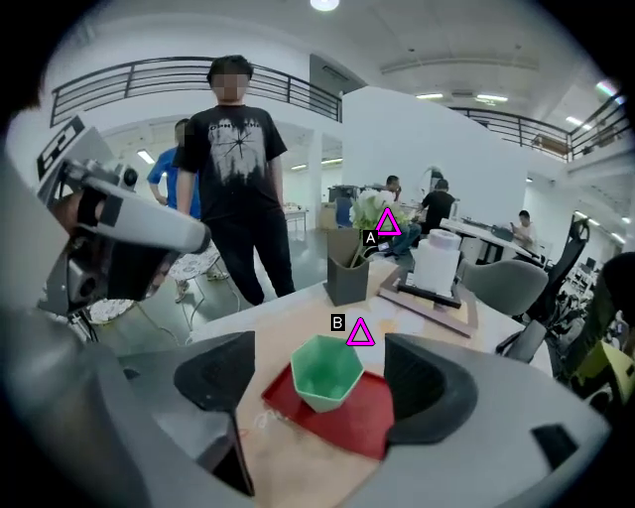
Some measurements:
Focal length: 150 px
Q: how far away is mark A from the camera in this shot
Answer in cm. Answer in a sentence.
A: The distance from the camera to mark A is 32.9 centimetres.
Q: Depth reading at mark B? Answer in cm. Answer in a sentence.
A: The z-distance from the camera to mark B is 25.8 centimetres.
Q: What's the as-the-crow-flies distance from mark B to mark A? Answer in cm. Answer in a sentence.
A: The distance of mark B from mark A is about 24.9 centimetres.
